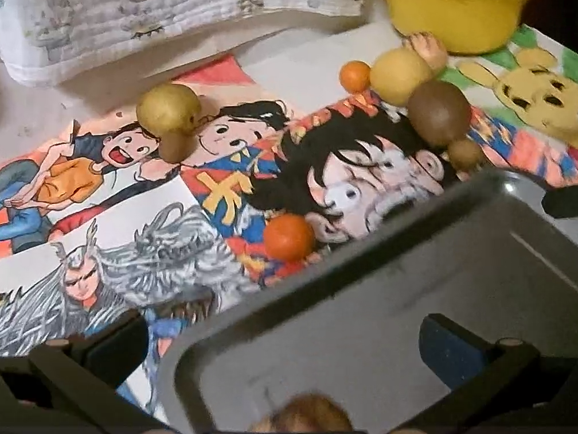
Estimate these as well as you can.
The small orange fruit seen at (x=287, y=233) is the destination. Which way should the yellow bowl seen at (x=469, y=21) be pushed: left or right?
left
Is the small orange fruit seen at (x=287, y=233) narrower than 1.4 centimetres or not? Reply YES or NO.
NO
Thinking about the yellow bowl seen at (x=469, y=21), would the small orange fruit seen at (x=287, y=233) need to go farther away from the camera or closer to the camera to end up in the same spot?
farther
Down or up: in the picture, where is the yellow bowl seen at (x=469, y=21) compared with the small orange fruit seen at (x=287, y=233)?
up
